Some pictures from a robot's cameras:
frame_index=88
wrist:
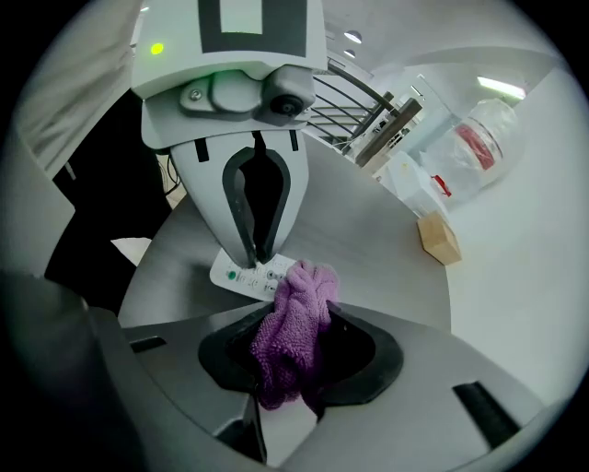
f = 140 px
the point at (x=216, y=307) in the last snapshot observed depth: 11.5 centimeters
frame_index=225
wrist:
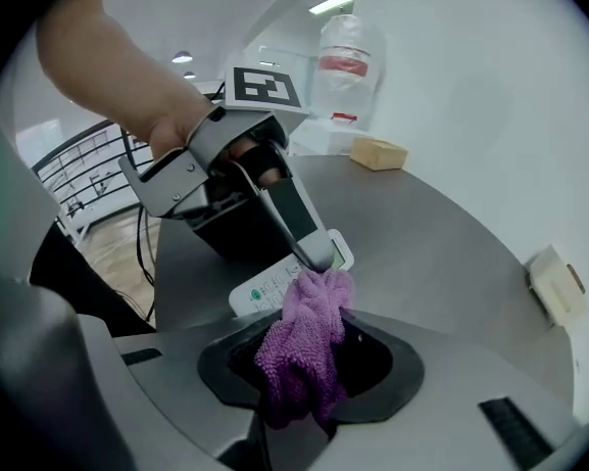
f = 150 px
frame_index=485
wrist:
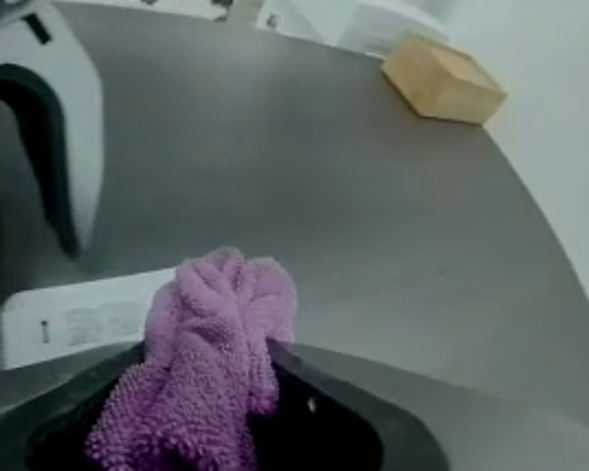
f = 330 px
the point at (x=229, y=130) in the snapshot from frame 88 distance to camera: 6.4 centimeters
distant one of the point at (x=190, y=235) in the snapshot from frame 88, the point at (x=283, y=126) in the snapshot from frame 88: the point at (x=190, y=235) in the snapshot from frame 88
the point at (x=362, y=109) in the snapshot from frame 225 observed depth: 48.7 centimeters
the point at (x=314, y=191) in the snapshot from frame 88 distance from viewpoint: 24.0 centimeters
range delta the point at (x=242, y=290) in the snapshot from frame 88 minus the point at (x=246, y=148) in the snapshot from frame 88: 5.3 centimeters
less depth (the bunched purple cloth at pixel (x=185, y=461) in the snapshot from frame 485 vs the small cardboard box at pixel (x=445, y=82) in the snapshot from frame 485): the bunched purple cloth
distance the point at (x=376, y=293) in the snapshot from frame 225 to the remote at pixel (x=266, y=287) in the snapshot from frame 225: 11.8 centimeters
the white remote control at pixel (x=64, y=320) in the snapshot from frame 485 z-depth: 14.7 centimeters
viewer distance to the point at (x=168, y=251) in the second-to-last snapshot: 17.1 centimeters
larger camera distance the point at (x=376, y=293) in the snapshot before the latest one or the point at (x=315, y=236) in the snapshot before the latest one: the point at (x=376, y=293) in the snapshot before the latest one
